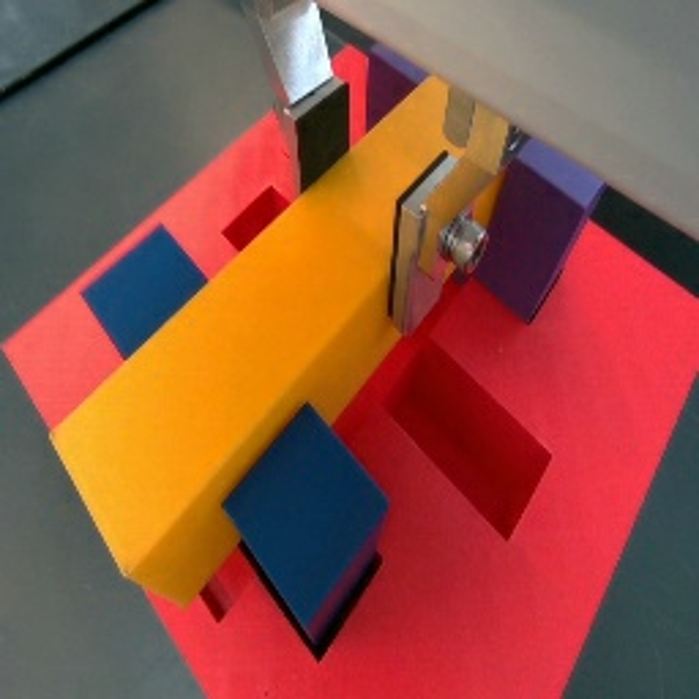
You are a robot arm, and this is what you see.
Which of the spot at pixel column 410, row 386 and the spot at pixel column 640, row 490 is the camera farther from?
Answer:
Comparing how far the spot at pixel column 410, row 386 and the spot at pixel column 640, row 490 are from the camera, the farther is the spot at pixel column 410, row 386.
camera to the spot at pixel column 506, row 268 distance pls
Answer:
The estimated depth of the spot at pixel column 506, row 268 from the camera is 18.3 centimetres.
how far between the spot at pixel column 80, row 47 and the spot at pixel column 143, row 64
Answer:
In the real scene, the spot at pixel column 80, row 47 and the spot at pixel column 143, row 64 are separated by 6.2 centimetres, point to point.
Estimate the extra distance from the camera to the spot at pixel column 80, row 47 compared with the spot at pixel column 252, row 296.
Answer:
Relative to the spot at pixel column 252, row 296, the spot at pixel column 80, row 47 is further back by 24.0 centimetres.
